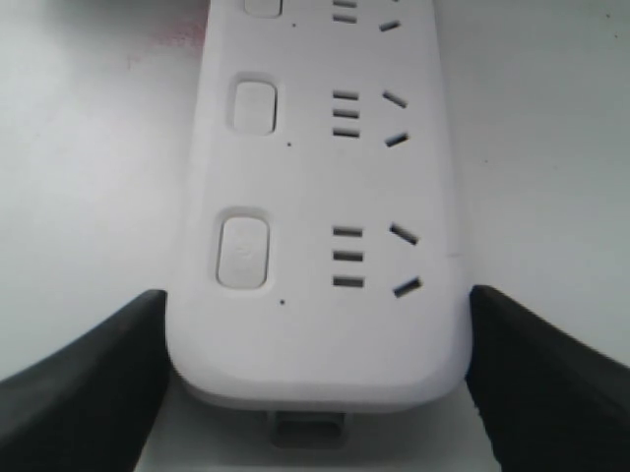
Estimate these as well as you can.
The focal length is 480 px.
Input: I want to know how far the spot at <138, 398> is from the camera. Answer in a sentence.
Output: From where the picture was taken, the spot at <138, 398> is about 10.2 centimetres away.
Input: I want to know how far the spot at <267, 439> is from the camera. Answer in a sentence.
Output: From where the picture was taken, the spot at <267, 439> is about 12.1 centimetres away.
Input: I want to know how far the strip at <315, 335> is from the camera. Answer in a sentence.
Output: From where the picture was taken, the strip at <315, 335> is about 9.9 centimetres away.
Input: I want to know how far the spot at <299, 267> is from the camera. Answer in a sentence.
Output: From where the picture was taken, the spot at <299, 267> is about 10.5 centimetres away.
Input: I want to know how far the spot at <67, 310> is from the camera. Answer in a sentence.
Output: From where the picture was taken, the spot at <67, 310> is about 12.9 centimetres away.
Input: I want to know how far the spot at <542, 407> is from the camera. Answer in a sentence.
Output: From where the picture was taken, the spot at <542, 407> is about 8.6 centimetres away.
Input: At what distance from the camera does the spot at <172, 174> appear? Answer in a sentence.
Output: The z-distance from the camera to the spot at <172, 174> is 15.0 centimetres.
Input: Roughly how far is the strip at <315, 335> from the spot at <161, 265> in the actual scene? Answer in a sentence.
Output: Taking depth into account, the strip at <315, 335> and the spot at <161, 265> are 5.8 centimetres apart.
